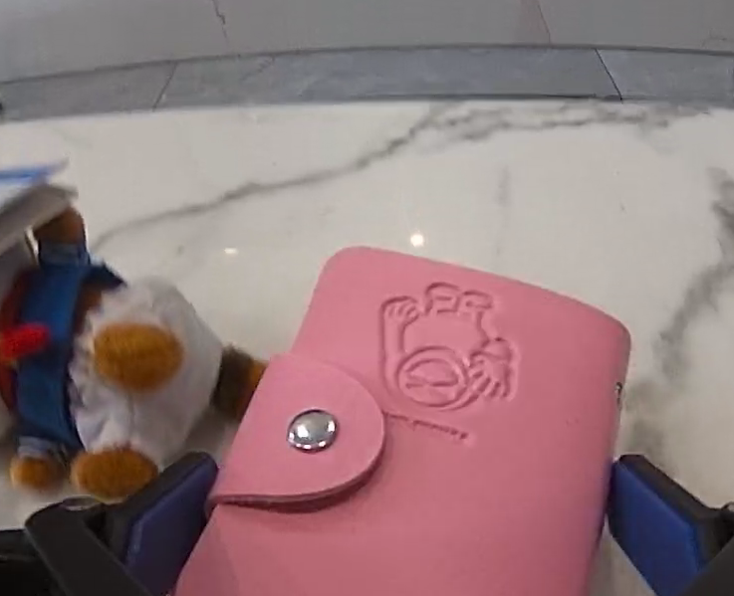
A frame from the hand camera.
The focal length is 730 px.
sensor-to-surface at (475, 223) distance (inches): 10.6
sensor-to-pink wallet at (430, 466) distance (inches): 4.7
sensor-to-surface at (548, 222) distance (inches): 10.5
